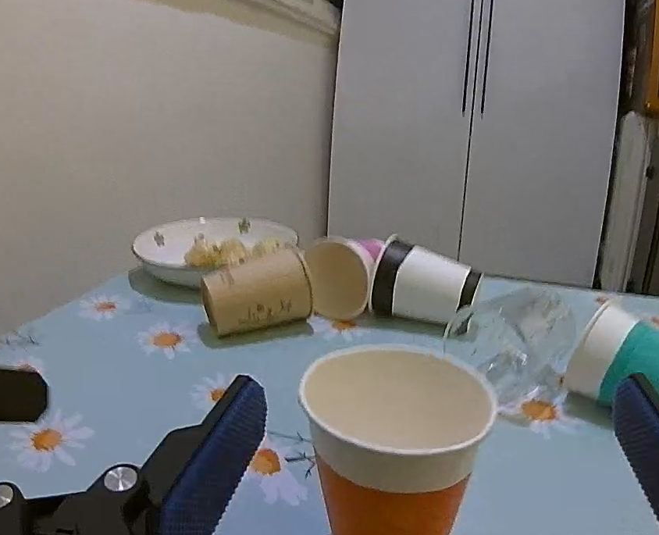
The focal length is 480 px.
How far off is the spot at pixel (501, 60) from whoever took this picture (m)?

1.436 metres

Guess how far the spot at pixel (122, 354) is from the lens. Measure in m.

0.371 metres

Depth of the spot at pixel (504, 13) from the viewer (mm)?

1382 millimetres

